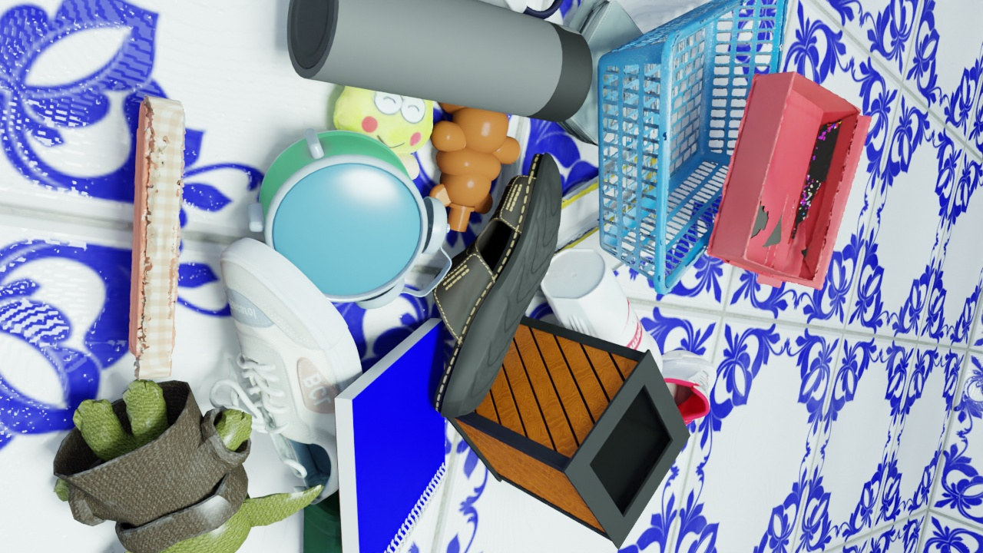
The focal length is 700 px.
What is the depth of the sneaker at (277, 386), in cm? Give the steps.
Opposite edges: (242, 239), (321, 501)
Real size across the line of sight ≈ 20.8 cm
Apparent size = sqrt((321 - 242)^2 + (501 - 239)^2) = 274 px
Distance = focal length * real size / apparent size = 700 * 20.8 / 274 = 53.1 cm
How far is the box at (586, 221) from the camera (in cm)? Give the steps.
Opposite edges: (564, 169), (631, 298)
Real size across the line of sight ≈ 16.8 cm
Apparent size = sqrt((631 - 564)^2 + (298 - 169)^2) = 145 px
Distance = focal length * real size / apparent size = 700 * 16.8 / 145 = 81.1 cm
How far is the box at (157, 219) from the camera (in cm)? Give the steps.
Opposite edges: (162, 97), (151, 379)
Real size across the line of sight ≈ 18.9 cm
Apparent size = sqrt((162 - 151)^2 + (379 - 97)^2) = 282 px
Distance = focal length * real size / apparent size = 700 * 18.9 / 282 = 46.9 cm
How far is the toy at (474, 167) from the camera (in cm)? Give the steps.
Opposite edges: (461, 106), (461, 232)
Real size across the line of sight ≈ 11.7 cm
Apparent size = 232 - 106 = 126 px
Distance = focal length * real size / apparent size = 700 * 11.7 / 126 = 65.0 cm
